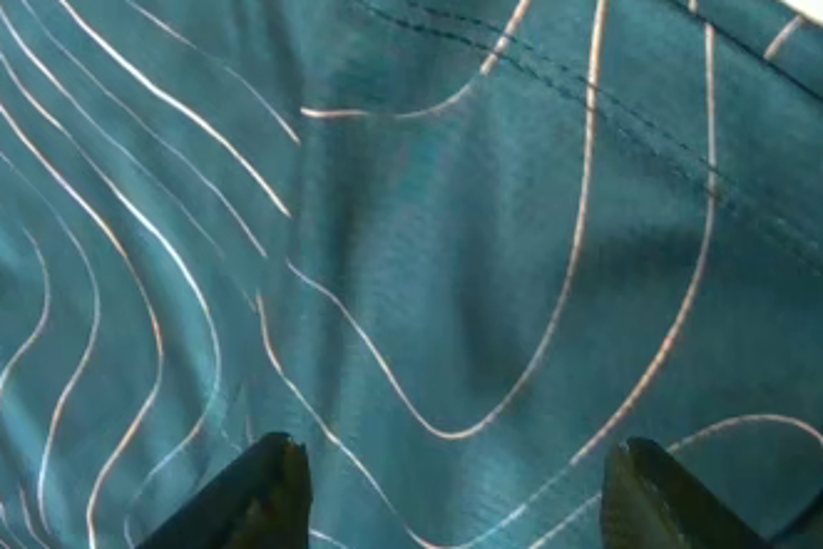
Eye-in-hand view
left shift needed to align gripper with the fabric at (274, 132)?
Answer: yes
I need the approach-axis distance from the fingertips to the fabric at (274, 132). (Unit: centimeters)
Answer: roughly 6.7 centimetres
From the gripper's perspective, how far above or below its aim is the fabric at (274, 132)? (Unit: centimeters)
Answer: 1.8 centimetres up
